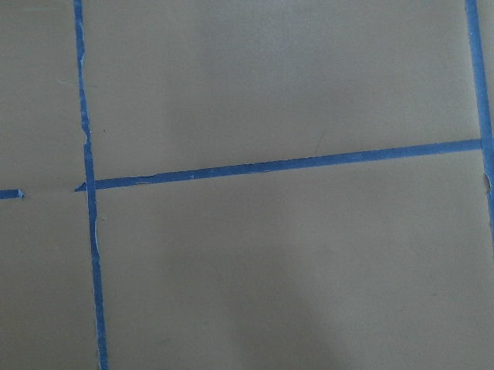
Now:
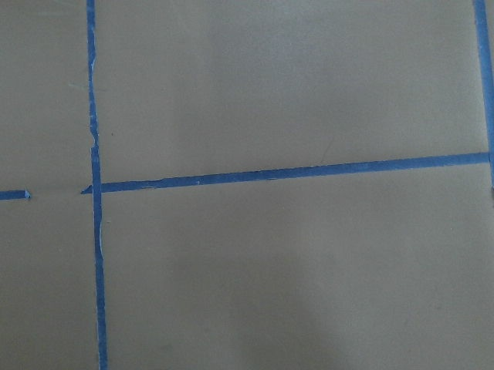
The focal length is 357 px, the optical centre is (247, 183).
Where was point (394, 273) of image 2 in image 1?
[389, 261]
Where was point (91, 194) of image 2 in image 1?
[85, 191]
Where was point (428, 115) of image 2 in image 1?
[420, 103]
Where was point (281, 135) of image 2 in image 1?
[274, 127]
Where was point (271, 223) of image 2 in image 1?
[266, 215]
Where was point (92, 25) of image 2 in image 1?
[80, 20]
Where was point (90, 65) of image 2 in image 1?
[79, 60]
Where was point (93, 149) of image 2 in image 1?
[85, 146]
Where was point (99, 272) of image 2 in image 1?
[96, 269]
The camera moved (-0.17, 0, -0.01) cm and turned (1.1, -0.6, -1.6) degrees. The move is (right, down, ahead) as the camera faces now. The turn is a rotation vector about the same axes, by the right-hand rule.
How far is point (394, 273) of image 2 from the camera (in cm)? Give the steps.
Match in image 1: (389, 261)
Lens distortion: small
With the camera's turn undone = (389, 261) rotated by (-1.1, 0.6, 1.6) degrees = (392, 273)
Shift in x = 392 − 394 = -2 px, too small to triangulate
Depth by eye ≈ 34.5 cm
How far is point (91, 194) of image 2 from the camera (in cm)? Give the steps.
Match in image 1: (85, 191)
Lens distortion: small
With the camera's turn undone = (85, 191) rotated by (-1.1, 0.6, 1.6) degrees = (89, 193)
Shift in x = 89 − 91 = -2 px, too small to triangulate
Depth by eye ≈ 38.9 cm
